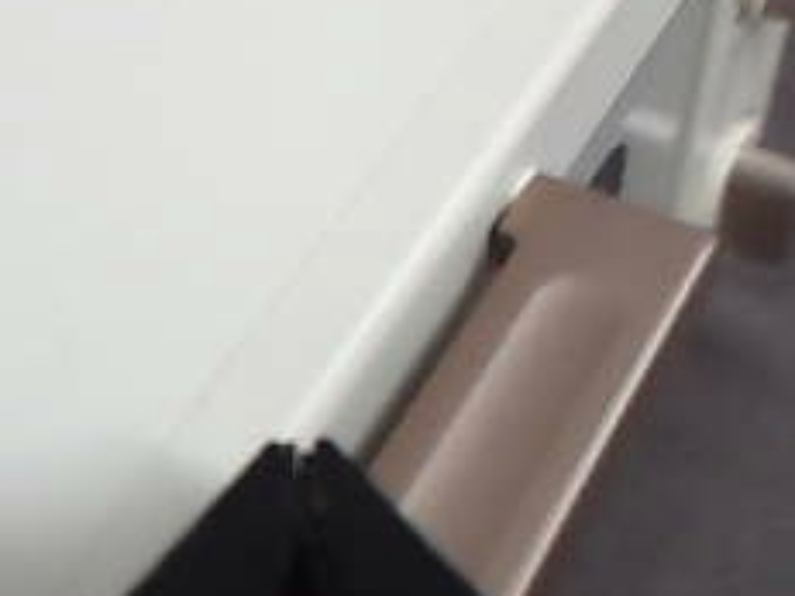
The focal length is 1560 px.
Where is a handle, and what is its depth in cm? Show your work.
Position in the image: (490, 453)
Endpoints: (453, 342), (616, 430)
Span in pixels = sqrt((616 - 453)**2 + (430 - 342)**2) = 185 px
Real span ~ 2.3 cm
Distance = focal length * real span / span in pixels = 1560 * 2.3 / 185 = 19.4 cm
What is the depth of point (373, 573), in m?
0.104
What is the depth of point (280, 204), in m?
0.194
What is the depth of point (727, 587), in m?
0.378
